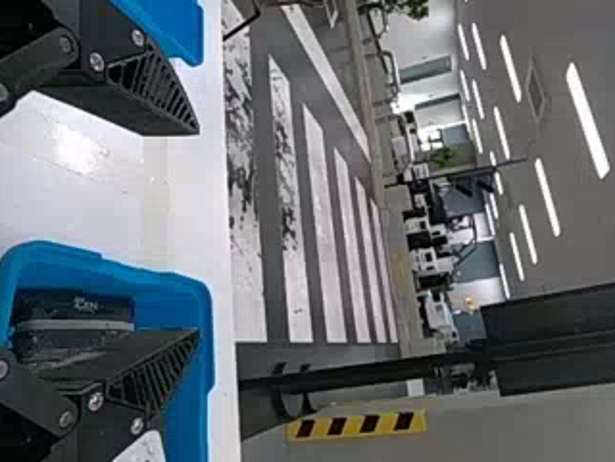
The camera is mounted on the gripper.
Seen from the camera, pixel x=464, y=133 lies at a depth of 7.20 meters.
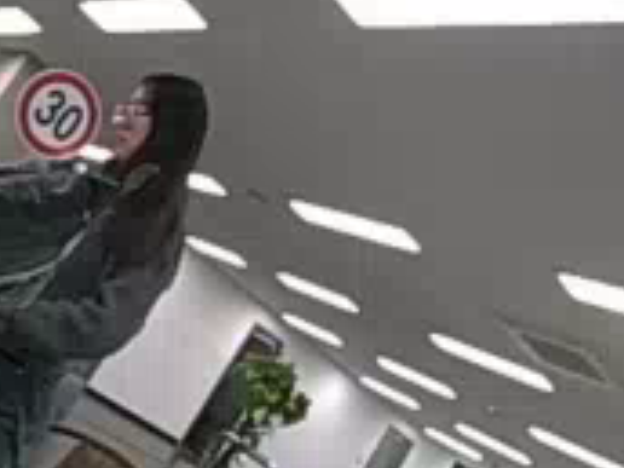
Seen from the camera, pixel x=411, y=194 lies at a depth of 4.94 meters.
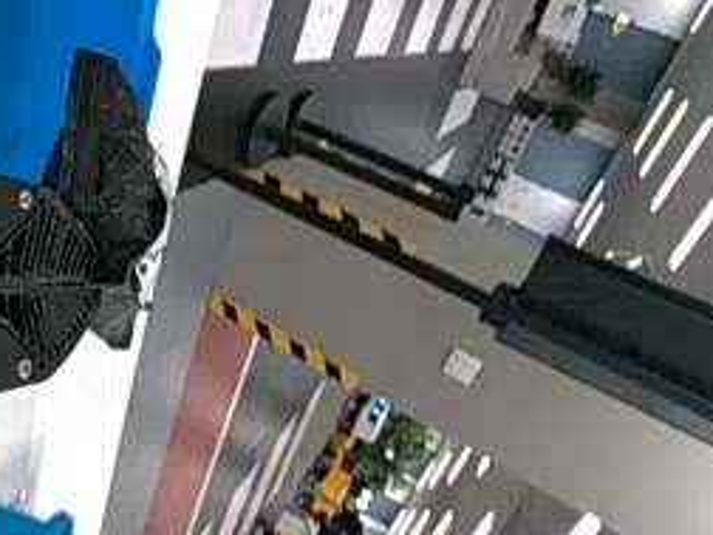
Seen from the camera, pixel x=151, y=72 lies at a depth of 0.36 meters.
